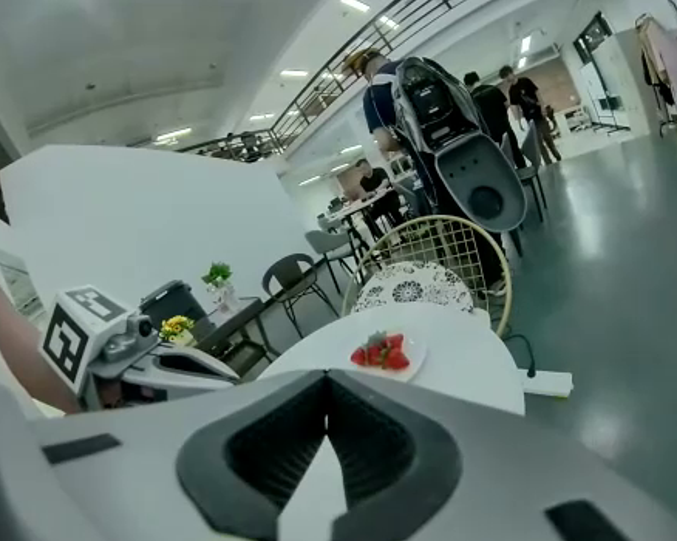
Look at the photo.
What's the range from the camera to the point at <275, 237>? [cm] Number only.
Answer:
346.5
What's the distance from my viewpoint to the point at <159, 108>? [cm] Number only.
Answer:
382.2
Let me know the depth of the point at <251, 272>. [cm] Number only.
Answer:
304.2
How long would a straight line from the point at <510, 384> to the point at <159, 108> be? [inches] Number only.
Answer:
265.8
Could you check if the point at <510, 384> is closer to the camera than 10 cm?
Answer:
no
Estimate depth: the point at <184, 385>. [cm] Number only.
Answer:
16.2
